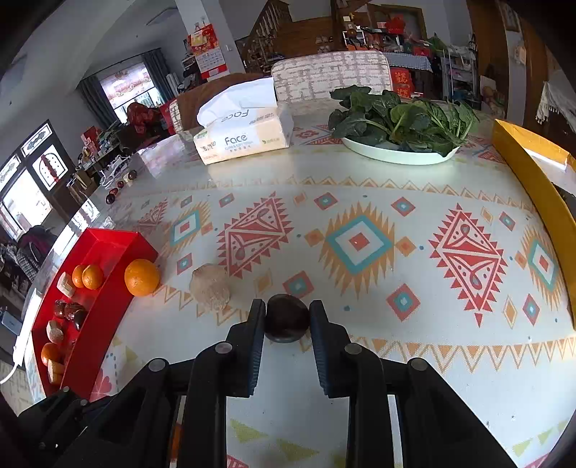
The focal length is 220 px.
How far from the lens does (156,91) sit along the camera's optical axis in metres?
4.40

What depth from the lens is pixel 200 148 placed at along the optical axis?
29.8cm

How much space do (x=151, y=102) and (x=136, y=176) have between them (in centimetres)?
658.2

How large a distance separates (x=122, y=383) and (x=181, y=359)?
0.08 metres

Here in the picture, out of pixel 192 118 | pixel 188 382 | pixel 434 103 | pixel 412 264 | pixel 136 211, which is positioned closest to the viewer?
pixel 188 382

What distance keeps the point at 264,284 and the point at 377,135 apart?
202 millimetres

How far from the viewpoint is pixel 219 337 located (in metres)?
0.14

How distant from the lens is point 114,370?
5.29 inches

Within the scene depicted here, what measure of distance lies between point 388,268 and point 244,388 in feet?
0.39

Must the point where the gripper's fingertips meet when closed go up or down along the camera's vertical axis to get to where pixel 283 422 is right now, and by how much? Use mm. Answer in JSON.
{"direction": "down", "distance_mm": 59}

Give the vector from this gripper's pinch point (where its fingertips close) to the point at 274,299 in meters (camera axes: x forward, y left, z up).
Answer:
(-0.004, 0.007, 0.007)

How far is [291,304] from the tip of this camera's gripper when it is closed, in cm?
1.0

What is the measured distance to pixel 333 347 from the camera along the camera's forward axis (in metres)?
0.08

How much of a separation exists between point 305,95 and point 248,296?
0.74 m

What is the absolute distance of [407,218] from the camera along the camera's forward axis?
0.528ft

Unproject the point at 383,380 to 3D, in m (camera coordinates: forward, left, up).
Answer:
(0.058, -0.033, -0.044)

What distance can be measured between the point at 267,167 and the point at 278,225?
4.41 inches

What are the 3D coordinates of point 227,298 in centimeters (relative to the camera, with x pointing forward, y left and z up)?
(15.2, 4.1, -3.6)

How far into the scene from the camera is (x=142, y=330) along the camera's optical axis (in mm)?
157

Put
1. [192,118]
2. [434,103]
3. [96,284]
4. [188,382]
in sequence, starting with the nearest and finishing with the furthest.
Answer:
[188,382] → [434,103] → [96,284] → [192,118]

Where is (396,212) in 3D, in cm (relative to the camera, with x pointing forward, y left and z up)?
(16.8, -9.4, 3.0)

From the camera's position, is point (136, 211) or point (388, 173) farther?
point (136, 211)

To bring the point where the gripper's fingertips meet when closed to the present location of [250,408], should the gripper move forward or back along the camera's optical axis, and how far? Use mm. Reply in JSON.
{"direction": "back", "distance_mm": 26}

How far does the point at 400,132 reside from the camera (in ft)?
0.63

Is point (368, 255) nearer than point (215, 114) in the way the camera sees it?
Yes

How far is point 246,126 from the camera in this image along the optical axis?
0.874 ft

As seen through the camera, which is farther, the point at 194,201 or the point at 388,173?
the point at 194,201
